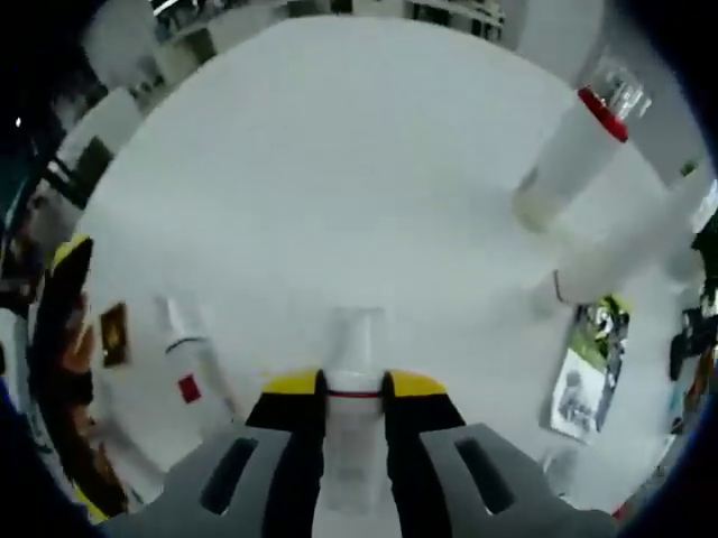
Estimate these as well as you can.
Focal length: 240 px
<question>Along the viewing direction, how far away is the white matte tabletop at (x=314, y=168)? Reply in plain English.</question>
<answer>The camera is separated from the white matte tabletop at (x=314, y=168) by 193 millimeters.</answer>
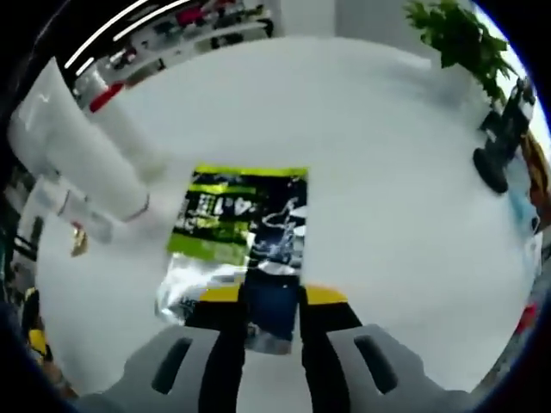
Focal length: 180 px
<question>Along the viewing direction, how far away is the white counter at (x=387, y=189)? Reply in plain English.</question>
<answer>The camera is separated from the white counter at (x=387, y=189) by 157 millimeters.</answer>
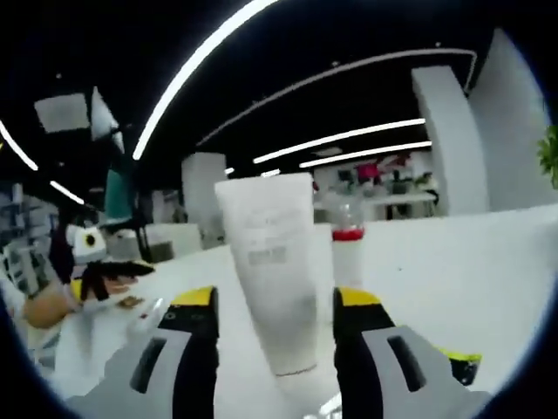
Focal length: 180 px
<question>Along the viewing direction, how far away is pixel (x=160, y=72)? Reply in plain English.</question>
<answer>The camera is separated from pixel (x=160, y=72) by 1640 millimeters.</answer>
